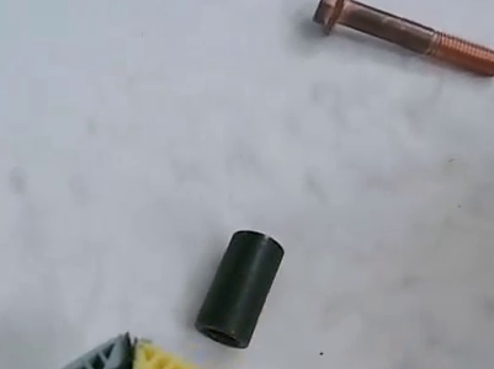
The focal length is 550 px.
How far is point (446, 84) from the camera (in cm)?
20.0
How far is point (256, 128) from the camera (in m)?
0.196
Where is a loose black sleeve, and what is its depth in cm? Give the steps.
Position in the image: (240, 288)
Edges: (218, 342), (261, 232)
Apparent span = √((261 − 218)² + (342 − 232)²) = 118 px
True span ≈ 3.5 cm
Depth = focal length × true span / apparent span = 550 × 3.5 / 118 = 16.3 cm
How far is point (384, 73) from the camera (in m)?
0.203
